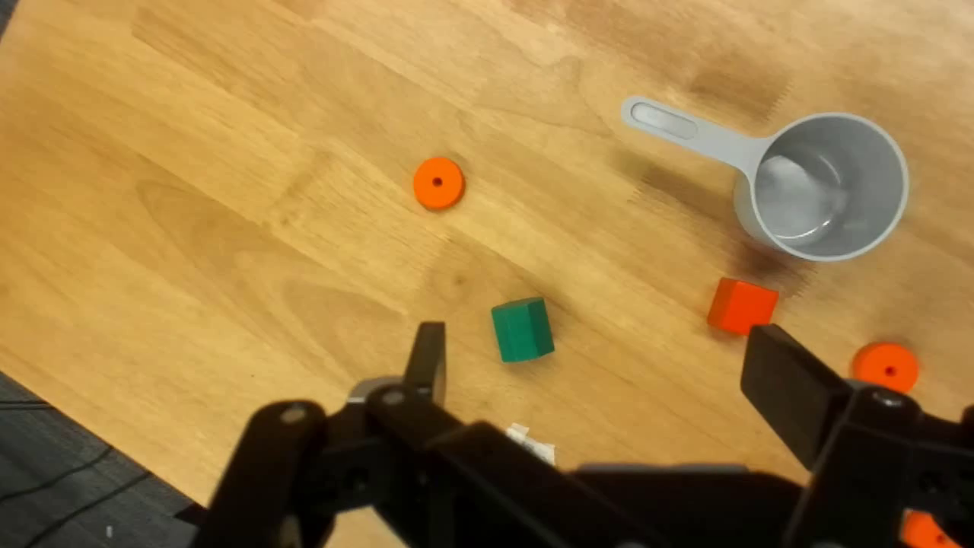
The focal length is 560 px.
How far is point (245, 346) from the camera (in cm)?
43.4
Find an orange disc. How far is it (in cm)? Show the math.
Location: (437, 180)
Opposite edges: (413, 183), (464, 183)
Size in pixels = 464 - 413 = 51 px
True size ≈ 3.7 cm
Depth = focal length × true size / size in pixels = 560 × 3.7 / 51 = 40.6 cm
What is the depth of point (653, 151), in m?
0.391
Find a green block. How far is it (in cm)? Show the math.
Location: (522, 328)
Opposite edges: (516, 300), (529, 359)
Size in pixels = √((529 - 516)² + (359 - 300)²) = 60 px
True size ≈ 4.0 cm
Depth = focal length × true size / size in pixels = 560 × 4.0 / 60 = 37.3 cm
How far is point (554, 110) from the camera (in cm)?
39.7
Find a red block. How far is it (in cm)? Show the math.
Location: (742, 309)
Opposite edges: (734, 332), (750, 284)
Size in pixels = √((750 - 734)² + (332 - 284)²) = 51 px
True size ≈ 3.3 cm
Depth = focal length × true size / size in pixels = 560 × 3.3 / 51 = 36.2 cm
